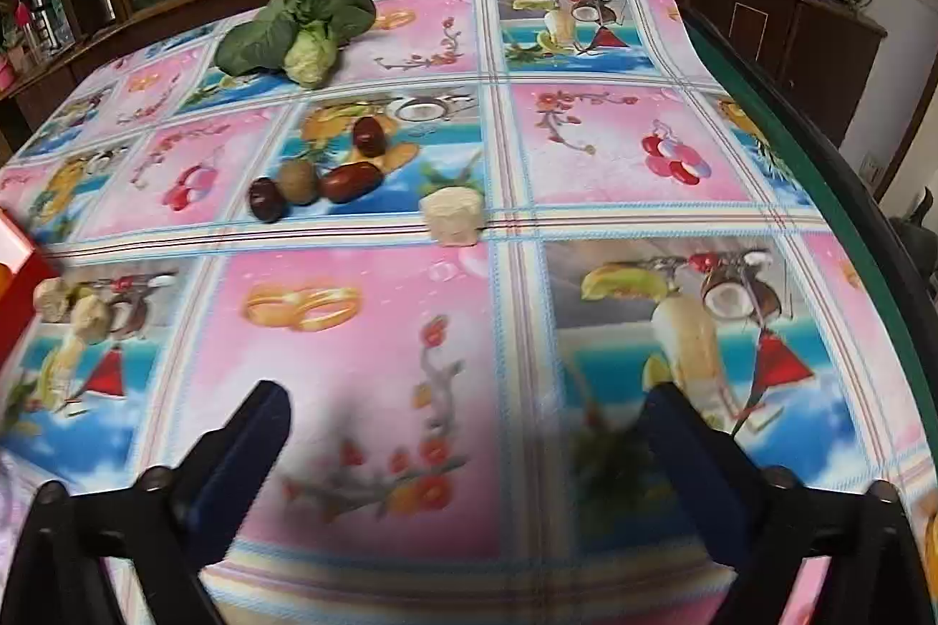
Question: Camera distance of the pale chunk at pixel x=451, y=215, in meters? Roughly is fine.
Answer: 0.18 meters.

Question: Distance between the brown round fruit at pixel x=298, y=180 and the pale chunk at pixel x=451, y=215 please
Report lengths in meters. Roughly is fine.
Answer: It comes to 0.08 meters.

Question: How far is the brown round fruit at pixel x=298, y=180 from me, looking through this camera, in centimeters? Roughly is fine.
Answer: Maybe 20 centimeters.

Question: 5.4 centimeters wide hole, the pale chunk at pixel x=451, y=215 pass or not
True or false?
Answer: true

